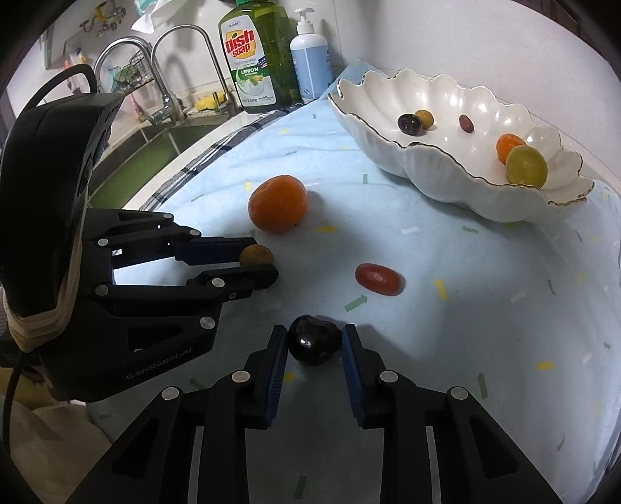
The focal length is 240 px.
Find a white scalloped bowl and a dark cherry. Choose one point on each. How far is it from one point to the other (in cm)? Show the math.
White scalloped bowl: at (453, 165), depth ≈ 10.5 cm
Dark cherry: at (313, 340), depth ≈ 11.0 cm
Difference across the image ≈ 11.7 cm
Depth difference = 11.0 − 10.5 = 0.5 cm
Straight-line distance = √(difference across the image² + depth difference²) = √(11.7² + 0.5²) = 11.7 cm
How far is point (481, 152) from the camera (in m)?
0.206
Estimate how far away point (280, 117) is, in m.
0.299
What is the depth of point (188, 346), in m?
0.084
